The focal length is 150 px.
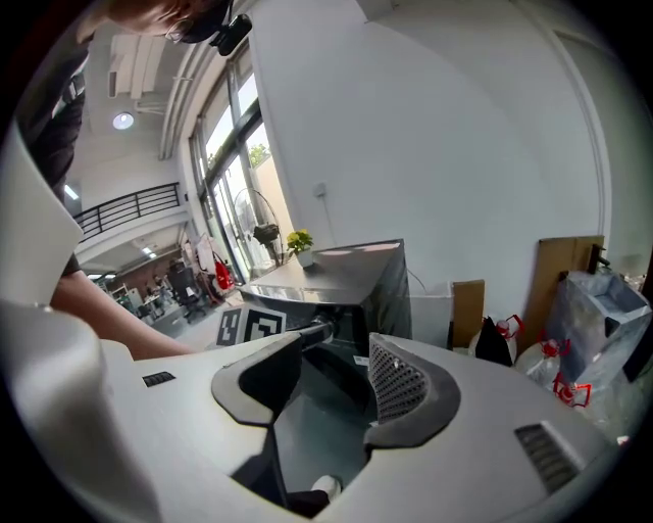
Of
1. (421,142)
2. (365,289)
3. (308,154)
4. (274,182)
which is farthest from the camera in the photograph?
(274,182)

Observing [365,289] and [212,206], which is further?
[212,206]

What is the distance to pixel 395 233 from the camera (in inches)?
36.67

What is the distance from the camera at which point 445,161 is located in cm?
63.0

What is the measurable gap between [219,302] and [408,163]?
11.531ft

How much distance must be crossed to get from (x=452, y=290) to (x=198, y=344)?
119.15 inches

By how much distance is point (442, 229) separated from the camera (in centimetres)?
77.1

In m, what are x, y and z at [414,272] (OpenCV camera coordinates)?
(0.537, 0.073, 0.951)

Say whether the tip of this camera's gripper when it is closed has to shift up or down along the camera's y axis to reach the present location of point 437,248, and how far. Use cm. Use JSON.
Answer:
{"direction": "up", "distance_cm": 12.8}

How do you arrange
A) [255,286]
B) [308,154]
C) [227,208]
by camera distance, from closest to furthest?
[255,286]
[308,154]
[227,208]

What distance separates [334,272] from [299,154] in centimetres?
106.7

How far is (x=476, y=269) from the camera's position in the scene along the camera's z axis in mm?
725

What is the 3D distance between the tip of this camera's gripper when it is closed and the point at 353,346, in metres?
0.264

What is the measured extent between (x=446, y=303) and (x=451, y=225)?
0.436 m

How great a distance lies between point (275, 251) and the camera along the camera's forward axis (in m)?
1.375

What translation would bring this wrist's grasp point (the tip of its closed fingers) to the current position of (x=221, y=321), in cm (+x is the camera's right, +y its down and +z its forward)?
(-15.7, 3.6, 8.4)

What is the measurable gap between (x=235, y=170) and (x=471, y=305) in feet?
10.752

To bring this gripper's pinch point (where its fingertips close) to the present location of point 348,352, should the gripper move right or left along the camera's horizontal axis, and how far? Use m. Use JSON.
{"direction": "right", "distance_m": 0.043}

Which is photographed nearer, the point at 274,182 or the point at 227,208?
the point at 274,182

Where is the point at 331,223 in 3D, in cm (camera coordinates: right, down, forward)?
(-1.7, -28.7, 114.7)

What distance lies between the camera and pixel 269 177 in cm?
170.5

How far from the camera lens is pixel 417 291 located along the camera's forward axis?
983 mm

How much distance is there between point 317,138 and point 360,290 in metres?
1.134

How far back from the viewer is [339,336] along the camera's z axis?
0.331 metres

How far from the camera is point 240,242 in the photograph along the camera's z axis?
8.461 ft

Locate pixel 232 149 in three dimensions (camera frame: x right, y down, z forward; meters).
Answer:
(-1.564, -1.722, 1.824)

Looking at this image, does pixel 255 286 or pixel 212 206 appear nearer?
pixel 255 286
